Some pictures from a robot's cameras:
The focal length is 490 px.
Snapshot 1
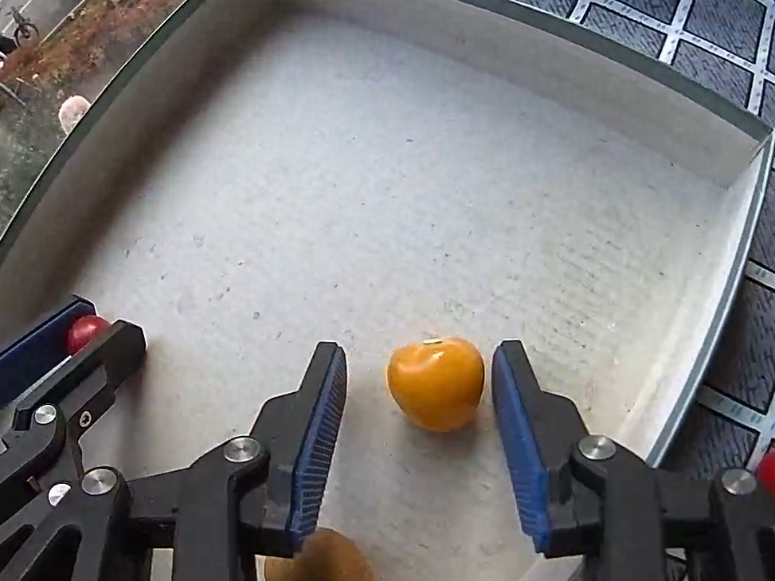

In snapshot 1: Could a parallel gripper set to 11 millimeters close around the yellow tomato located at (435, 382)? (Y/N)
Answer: N
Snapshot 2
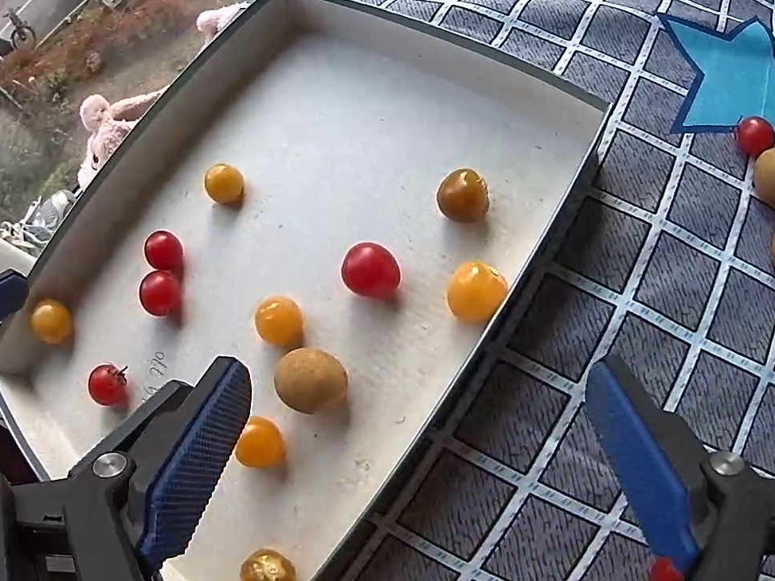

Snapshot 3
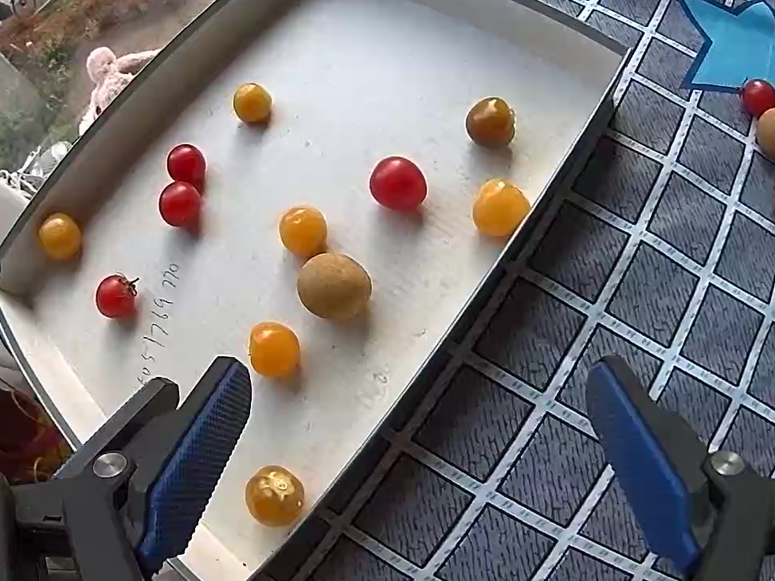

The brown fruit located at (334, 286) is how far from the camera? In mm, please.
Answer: 182
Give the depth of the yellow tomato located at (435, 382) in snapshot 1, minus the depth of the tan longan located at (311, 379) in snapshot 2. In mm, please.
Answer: -69
